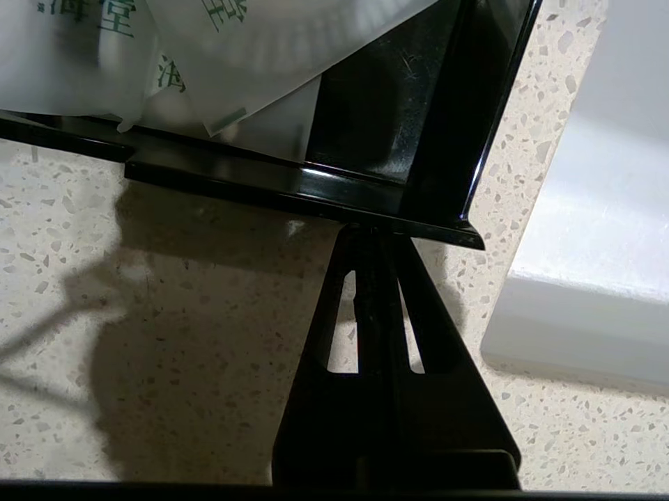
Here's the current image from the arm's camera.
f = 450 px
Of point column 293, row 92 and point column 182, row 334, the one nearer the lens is point column 293, row 92.
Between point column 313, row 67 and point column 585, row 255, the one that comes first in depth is point column 313, row 67.
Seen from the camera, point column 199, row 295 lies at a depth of 0.169 metres.
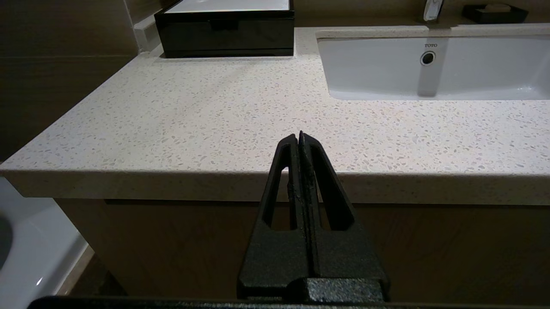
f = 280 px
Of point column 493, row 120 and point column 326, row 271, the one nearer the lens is point column 326, row 271.
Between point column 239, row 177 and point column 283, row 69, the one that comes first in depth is point column 239, row 177.
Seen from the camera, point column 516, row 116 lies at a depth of 0.289 metres.
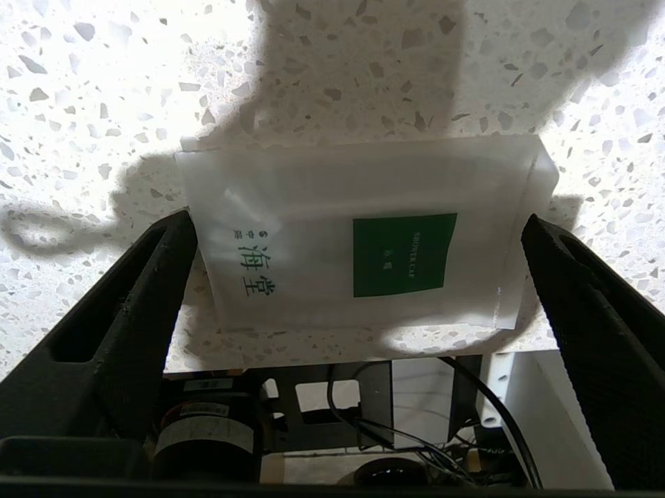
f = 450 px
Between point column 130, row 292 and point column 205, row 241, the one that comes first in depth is point column 130, row 292.
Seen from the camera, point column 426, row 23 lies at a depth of 0.102 metres.
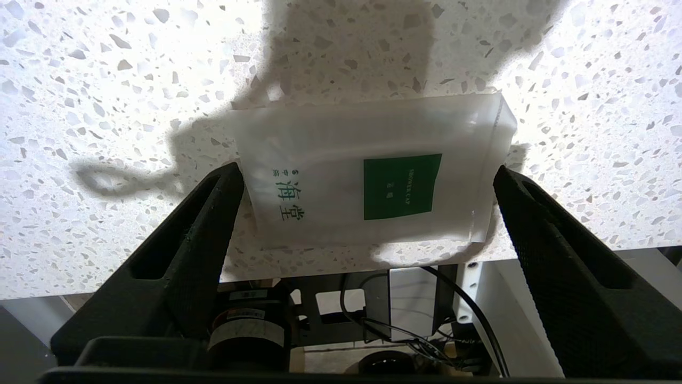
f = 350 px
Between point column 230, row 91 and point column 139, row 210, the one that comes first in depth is point column 230, row 91.
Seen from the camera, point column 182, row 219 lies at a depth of 0.104 metres.
